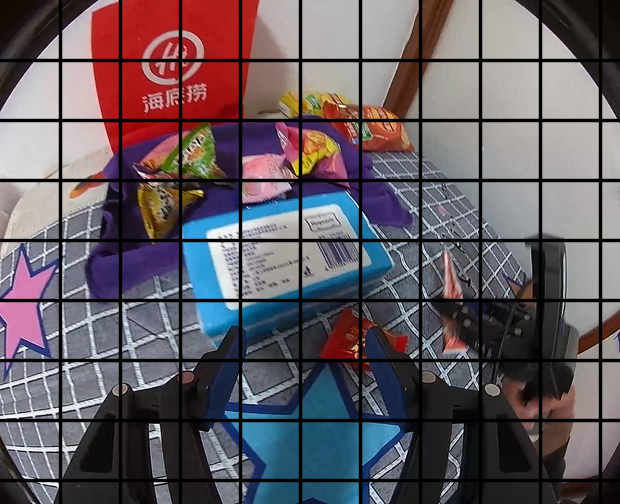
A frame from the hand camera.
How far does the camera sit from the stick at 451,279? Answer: About 228 millimeters
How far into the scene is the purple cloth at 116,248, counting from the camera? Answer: About 166 millimeters
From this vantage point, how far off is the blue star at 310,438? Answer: About 151 millimeters
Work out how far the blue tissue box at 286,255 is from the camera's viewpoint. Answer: About 167 millimeters
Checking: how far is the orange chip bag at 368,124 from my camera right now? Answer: About 359 millimeters
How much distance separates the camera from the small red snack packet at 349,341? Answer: About 187 millimeters
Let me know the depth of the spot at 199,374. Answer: About 75 millimeters
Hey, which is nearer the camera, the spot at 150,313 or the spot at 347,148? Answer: The spot at 150,313
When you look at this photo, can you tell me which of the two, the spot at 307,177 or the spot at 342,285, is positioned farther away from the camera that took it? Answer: The spot at 307,177
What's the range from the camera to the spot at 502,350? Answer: About 127 millimeters
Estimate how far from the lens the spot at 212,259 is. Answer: About 153 millimeters
